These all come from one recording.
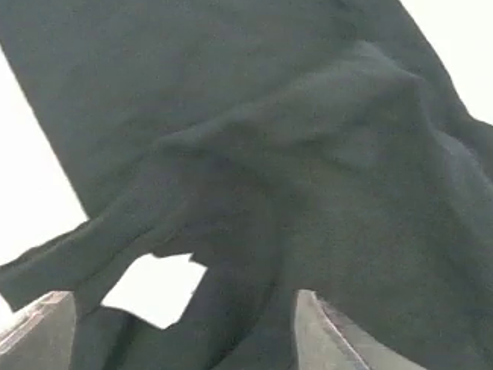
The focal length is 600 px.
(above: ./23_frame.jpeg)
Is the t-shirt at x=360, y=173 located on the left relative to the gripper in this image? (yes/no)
No.
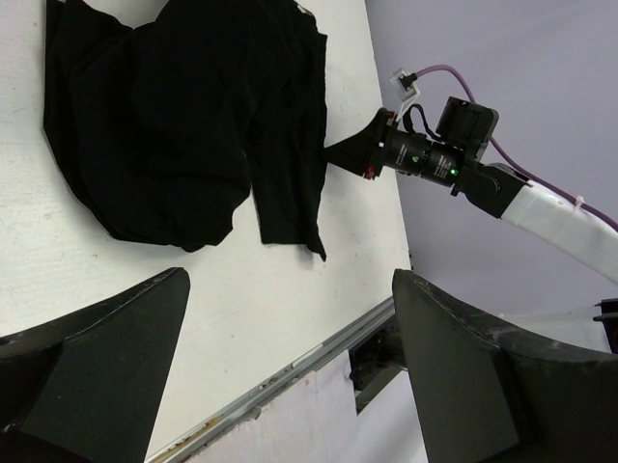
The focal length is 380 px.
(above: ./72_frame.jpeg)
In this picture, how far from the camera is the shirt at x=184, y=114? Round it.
13 in.
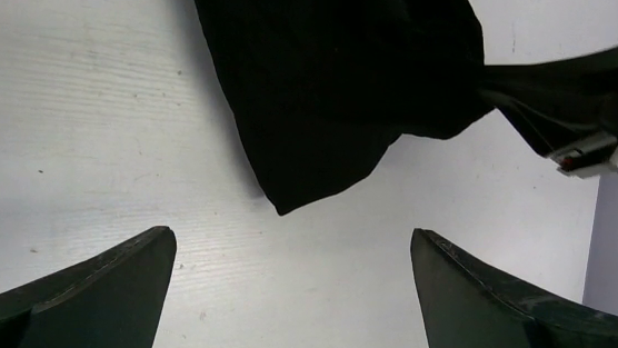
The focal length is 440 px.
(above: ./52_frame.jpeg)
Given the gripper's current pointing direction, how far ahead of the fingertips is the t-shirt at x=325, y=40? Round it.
9 in.
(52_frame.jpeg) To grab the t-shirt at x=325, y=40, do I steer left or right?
Right.
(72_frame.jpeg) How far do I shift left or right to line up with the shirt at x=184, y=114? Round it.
Left 4 in.
